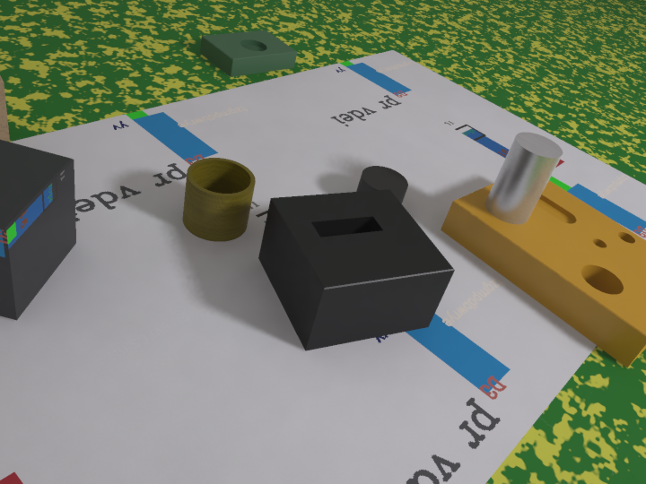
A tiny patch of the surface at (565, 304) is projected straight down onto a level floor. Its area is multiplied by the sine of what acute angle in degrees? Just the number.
0
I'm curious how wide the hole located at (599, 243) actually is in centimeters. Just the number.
0.8
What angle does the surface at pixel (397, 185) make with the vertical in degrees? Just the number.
90
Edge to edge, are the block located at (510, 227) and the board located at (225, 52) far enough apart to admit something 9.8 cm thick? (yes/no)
yes
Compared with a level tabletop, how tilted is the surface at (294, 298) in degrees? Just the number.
90
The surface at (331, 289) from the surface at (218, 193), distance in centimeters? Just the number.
8.3
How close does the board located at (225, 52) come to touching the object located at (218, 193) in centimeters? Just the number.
16.0
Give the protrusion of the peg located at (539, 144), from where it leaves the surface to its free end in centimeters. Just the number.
4.4
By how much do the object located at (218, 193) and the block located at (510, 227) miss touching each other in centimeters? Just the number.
11.4
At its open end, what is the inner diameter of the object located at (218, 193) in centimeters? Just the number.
2.9
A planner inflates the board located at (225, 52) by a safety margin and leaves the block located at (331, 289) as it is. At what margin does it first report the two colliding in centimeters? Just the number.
19.8
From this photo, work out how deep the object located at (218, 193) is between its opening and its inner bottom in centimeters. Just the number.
2.1
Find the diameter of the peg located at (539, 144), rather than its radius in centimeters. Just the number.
2.6
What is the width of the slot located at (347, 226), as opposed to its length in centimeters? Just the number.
1.1
